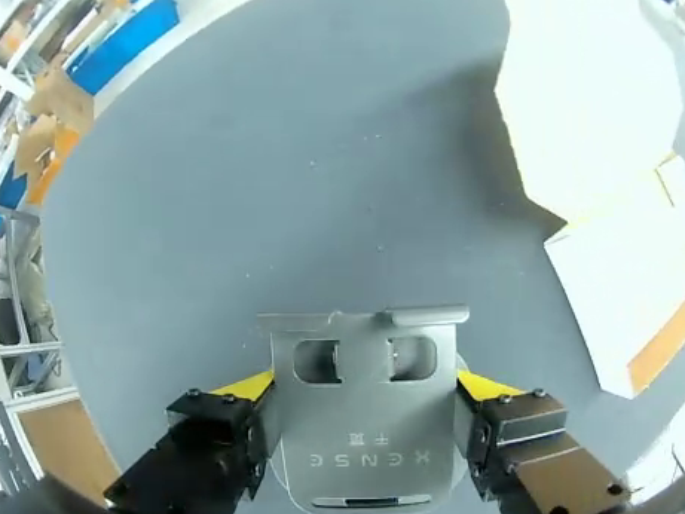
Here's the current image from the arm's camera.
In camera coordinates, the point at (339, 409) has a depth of ten centimetres.
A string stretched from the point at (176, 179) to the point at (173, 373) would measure eighteen centimetres.
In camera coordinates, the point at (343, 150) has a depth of twenty-four centimetres.
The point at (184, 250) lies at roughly twenty-five centimetres from the camera.
